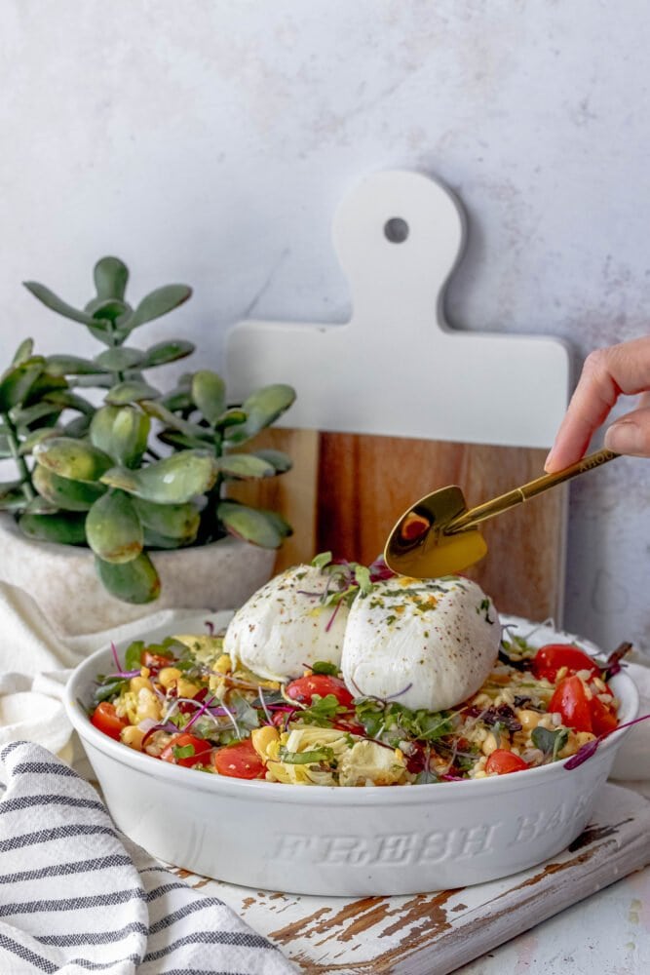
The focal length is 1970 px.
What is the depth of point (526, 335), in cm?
128.3
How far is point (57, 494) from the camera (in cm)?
120.8
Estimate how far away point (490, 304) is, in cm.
129.5
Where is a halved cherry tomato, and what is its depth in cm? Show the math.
Pixel: (319, 688)
Endpoints: (286, 686), (349, 691)
Size in pixels = sqrt((349 - 286)**2 + (691 - 686)**2) = 63 px
Physical size ~ 3.2 cm
Distance from the camera = focal length * physical size / size in pixels = 1970 * 3.2 / 63 = 100.1 cm
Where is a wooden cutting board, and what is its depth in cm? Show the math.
Pixel: (409, 402)
Endpoints: (335, 214), (511, 612)
Size in pixels = sqrt((511 - 335)**2 + (612 - 214)**2) = 435 px
Physical size ~ 28.8 cm
Distance from the camera = focal length * physical size / size in pixels = 1970 * 28.8 / 435 = 130.4 cm
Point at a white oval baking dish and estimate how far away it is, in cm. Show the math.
Pixel: (342, 816)
Endpoints: (104, 797), (588, 820)
Size in pixels = sqrt((588 - 104)**2 + (820 - 797)**2) = 485 px
Physical size ~ 23.6 cm
Distance from the camera = focal length * physical size / size in pixels = 1970 * 23.6 / 485 = 95.9 cm
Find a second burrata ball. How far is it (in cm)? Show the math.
Pixel: (421, 643)
Endpoints: (341, 658), (499, 627)
Size in pixels = sqrt((499 - 341)**2 + (658 - 627)**2) = 161 px
Physical size ~ 8.2 cm
Distance from the camera = focal length * physical size / size in pixels = 1970 * 8.2 / 161 = 100.3 cm
